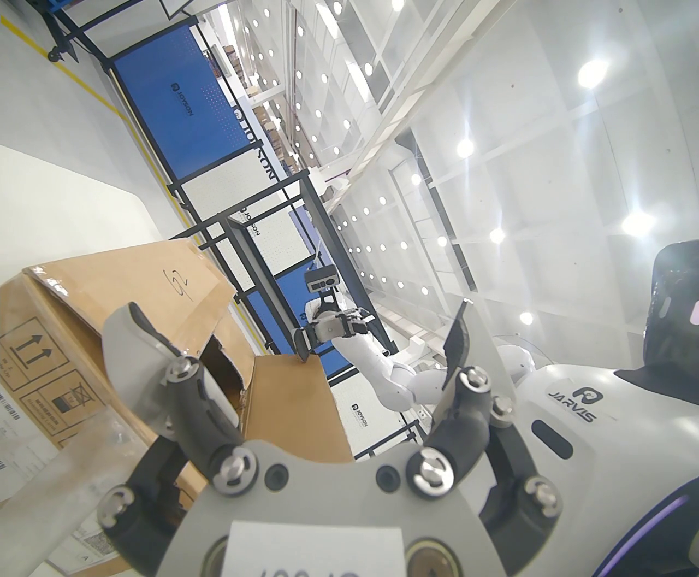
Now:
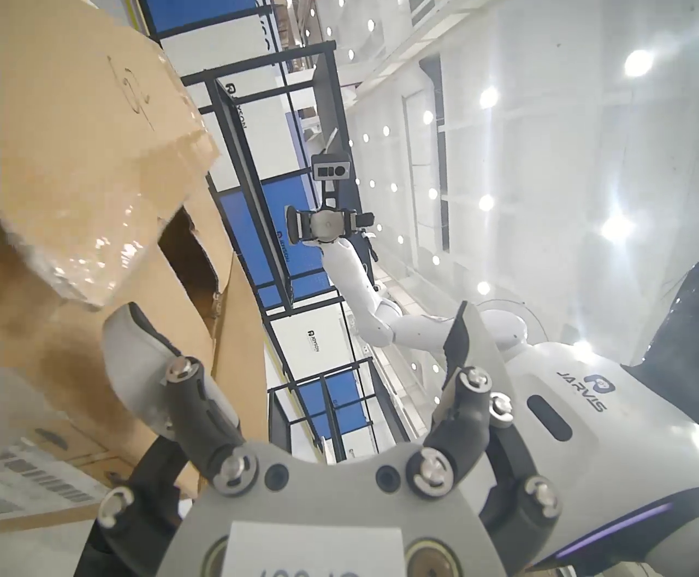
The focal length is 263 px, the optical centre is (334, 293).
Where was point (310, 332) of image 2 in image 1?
[354, 406]
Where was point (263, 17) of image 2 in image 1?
[258, 150]
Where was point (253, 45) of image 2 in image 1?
[253, 172]
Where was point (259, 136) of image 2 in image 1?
[273, 236]
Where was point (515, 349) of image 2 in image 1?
[522, 379]
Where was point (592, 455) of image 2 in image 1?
[594, 467]
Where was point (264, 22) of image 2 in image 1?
[259, 154]
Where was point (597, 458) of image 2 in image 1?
[598, 469]
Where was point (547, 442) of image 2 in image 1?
[553, 462]
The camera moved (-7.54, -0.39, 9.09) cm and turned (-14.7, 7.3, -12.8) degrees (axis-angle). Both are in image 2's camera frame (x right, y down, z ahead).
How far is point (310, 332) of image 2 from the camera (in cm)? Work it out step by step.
Match in image 1: (354, 406)
Lens distortion: small
With the camera's turn undone = (354, 406) rotated by (14.7, -7.3, 12.8) degrees = (304, 331)
Parallax in x = 304 - 310 = -6 px, too small to triangulate
Estimated depth ≈ 370.8 cm
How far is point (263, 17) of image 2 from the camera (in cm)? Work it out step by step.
Match in image 1: (258, 150)
Lens distortion: too large to triangulate
Estimated depth ≈ 220.8 cm
